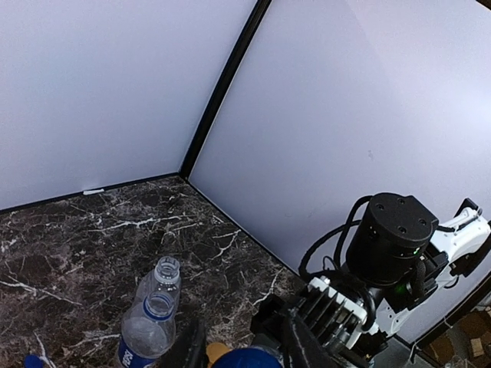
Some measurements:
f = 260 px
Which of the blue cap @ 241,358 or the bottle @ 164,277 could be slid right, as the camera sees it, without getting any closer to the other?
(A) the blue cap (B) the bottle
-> (A)
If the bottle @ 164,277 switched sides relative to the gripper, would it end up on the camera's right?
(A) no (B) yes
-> (B)
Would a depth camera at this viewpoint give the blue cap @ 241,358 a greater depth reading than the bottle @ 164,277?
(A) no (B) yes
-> (A)
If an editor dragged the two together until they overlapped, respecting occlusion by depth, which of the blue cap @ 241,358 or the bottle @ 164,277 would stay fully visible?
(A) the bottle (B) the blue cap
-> (B)
